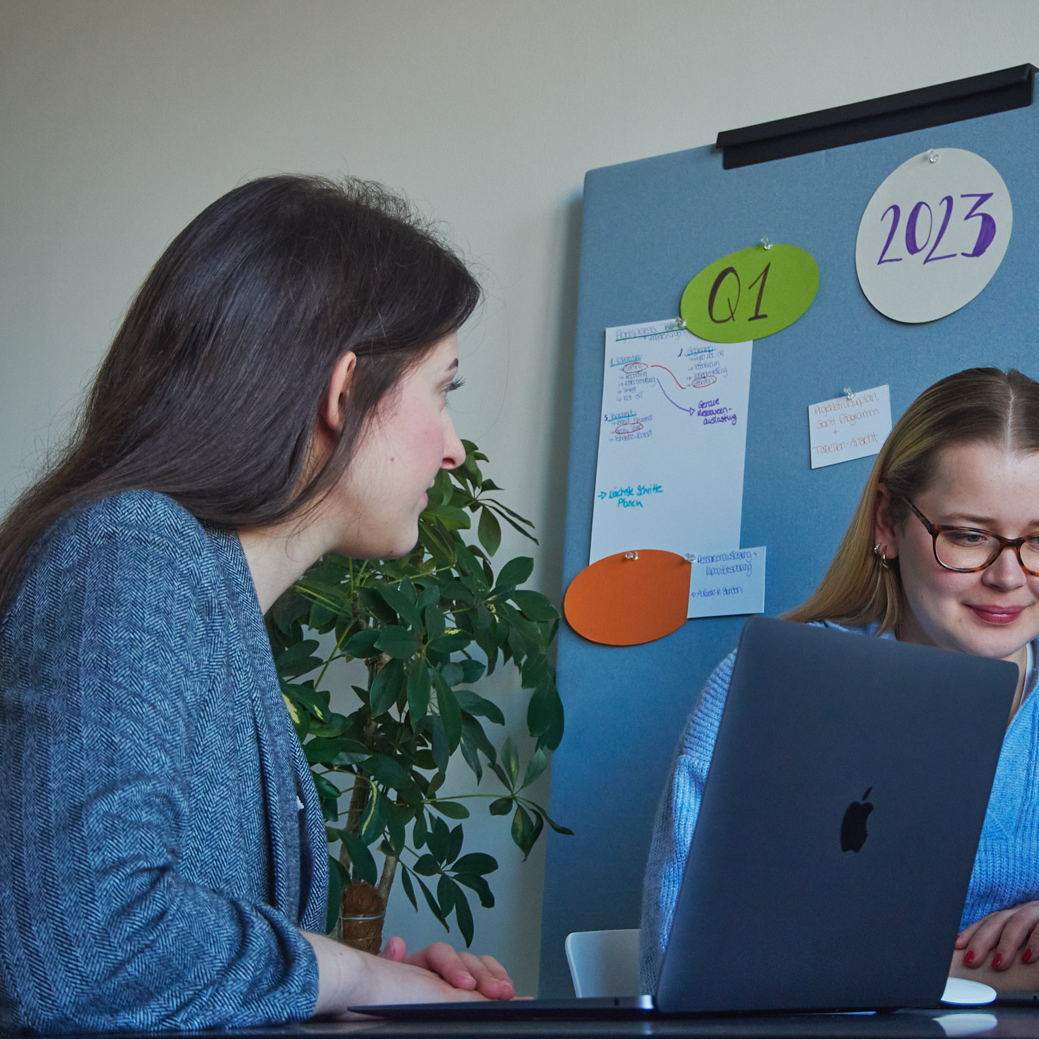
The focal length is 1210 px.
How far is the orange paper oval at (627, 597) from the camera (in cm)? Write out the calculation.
Edges: (564, 599), (688, 599)
Actual size ≈ 20.7 cm
Size in the image = 688 - 564 = 124 px
Distance = focal length × actual size / size in the image = 1210 × 20.7 / 124 = 202.0 cm
